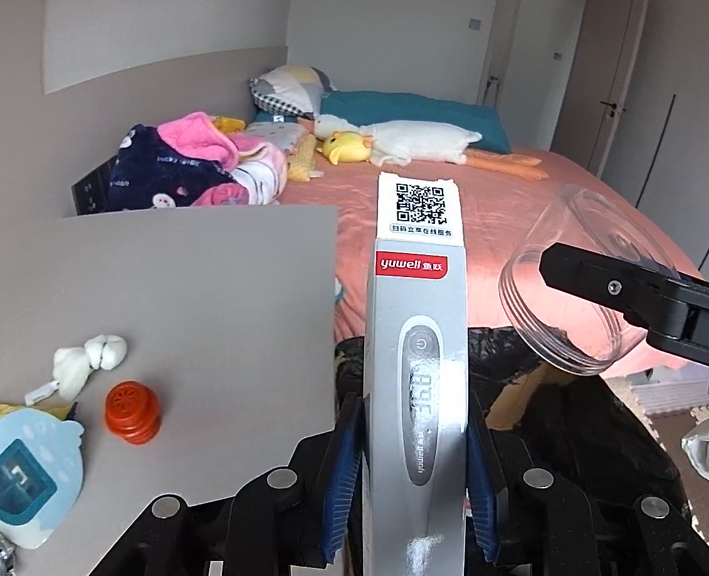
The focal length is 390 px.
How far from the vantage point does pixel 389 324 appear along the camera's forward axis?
0.107 metres

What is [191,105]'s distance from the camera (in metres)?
1.067

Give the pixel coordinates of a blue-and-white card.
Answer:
[22,477]

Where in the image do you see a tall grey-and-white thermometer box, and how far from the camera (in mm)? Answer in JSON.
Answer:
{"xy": [419, 422], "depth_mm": 99}

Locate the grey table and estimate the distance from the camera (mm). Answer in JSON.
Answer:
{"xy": [159, 309], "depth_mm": 354}

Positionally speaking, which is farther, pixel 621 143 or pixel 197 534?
pixel 621 143

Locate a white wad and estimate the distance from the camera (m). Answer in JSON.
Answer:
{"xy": [88, 359], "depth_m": 0.269}

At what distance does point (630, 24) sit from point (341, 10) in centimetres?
210.3

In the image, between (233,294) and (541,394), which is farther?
(541,394)

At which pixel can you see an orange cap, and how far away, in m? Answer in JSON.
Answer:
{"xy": [132, 413], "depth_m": 0.222}

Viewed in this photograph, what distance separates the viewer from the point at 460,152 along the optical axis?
1.681 metres

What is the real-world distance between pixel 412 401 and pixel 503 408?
52.7 cm

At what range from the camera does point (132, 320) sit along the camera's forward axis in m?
0.340

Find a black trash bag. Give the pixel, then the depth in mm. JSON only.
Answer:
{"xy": [536, 396], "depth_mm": 538}

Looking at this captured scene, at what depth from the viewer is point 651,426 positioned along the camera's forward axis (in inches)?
42.39

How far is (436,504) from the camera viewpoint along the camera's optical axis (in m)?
0.092

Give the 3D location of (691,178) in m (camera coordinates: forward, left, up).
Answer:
(1.596, -1.965, 0.724)

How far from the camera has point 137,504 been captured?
19.8 cm

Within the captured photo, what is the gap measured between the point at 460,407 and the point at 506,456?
0.020m

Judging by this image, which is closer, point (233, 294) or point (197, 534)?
point (197, 534)

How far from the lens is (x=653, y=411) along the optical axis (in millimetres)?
1135

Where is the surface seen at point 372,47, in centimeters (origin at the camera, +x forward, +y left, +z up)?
(256.6, -7.0, 185.4)

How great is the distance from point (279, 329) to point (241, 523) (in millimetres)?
284
